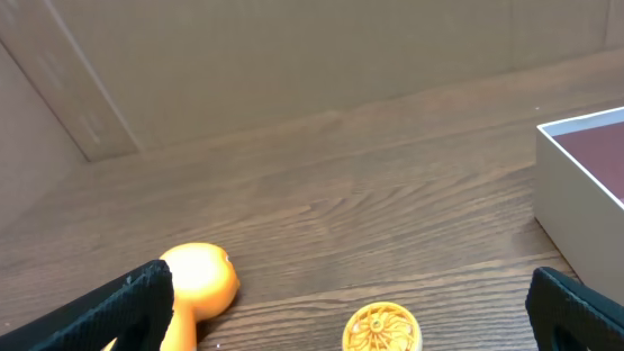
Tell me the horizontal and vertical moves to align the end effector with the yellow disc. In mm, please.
right by 19mm; down by 136mm
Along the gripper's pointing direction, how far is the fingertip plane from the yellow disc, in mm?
90mm
